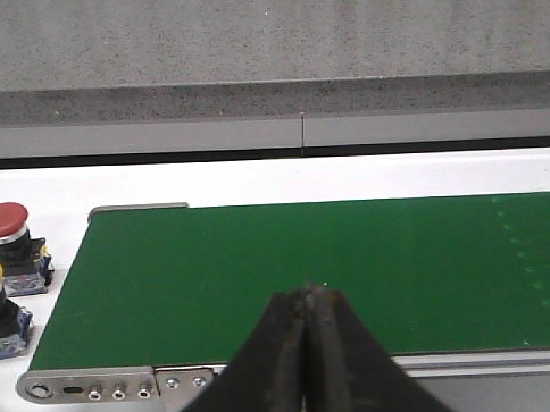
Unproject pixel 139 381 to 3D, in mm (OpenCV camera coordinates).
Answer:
(-79, 103, 334)

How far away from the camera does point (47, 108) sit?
0.587 metres

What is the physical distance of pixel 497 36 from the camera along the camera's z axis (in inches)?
24.16

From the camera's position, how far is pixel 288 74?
570 mm

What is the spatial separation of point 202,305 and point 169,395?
57mm

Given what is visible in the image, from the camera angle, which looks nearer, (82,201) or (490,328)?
(490,328)

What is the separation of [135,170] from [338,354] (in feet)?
1.836

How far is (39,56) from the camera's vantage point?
2.084ft

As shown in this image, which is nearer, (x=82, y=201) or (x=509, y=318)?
(x=509, y=318)

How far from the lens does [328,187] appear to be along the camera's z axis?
1.886 ft

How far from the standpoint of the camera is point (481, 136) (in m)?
0.602

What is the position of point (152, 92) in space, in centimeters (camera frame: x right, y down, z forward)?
(-12.3, -11.4, 57.1)

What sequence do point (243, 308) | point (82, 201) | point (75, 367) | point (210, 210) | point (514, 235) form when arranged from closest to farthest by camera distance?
point (75, 367) → point (243, 308) → point (514, 235) → point (210, 210) → point (82, 201)

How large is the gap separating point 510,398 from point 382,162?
0.293 m

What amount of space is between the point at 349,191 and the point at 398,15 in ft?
0.844

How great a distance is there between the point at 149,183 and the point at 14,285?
17.4 cm

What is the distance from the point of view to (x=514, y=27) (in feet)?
2.069

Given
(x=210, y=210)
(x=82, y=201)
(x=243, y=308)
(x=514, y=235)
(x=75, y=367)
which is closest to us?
(x=75, y=367)

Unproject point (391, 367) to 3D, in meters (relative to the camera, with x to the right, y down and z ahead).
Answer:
(0.017, 0.023, 0.080)

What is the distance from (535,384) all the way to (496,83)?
0.305 m

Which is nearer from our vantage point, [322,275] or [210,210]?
[322,275]

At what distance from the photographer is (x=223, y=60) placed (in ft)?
1.983

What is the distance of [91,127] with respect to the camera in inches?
23.72
